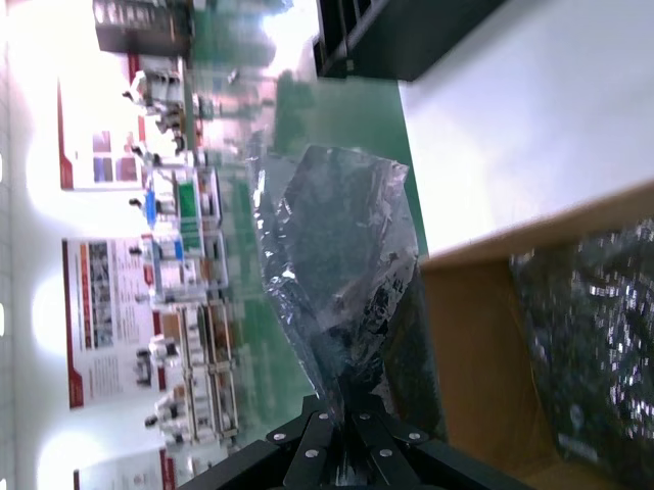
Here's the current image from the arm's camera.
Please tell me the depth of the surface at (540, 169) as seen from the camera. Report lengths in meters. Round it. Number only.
0.44
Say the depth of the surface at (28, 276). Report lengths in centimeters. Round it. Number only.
610
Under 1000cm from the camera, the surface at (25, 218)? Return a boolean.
True
